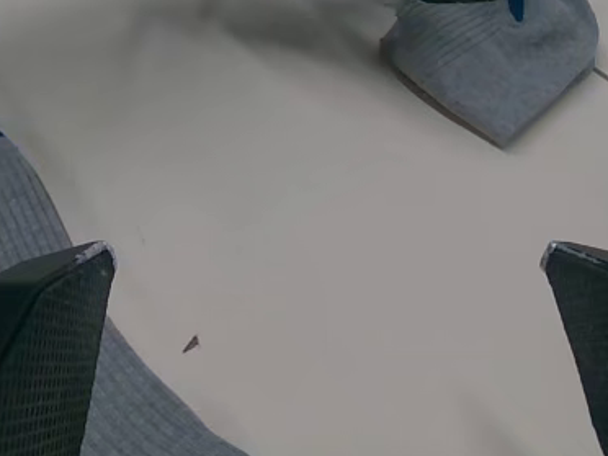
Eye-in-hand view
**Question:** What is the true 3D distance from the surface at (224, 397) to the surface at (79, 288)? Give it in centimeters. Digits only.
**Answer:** 11.9

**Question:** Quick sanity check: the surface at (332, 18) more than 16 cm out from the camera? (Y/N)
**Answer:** Y

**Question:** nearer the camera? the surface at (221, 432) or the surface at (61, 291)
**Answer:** surface at (61, 291)

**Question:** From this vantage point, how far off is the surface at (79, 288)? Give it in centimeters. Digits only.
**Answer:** 8.6

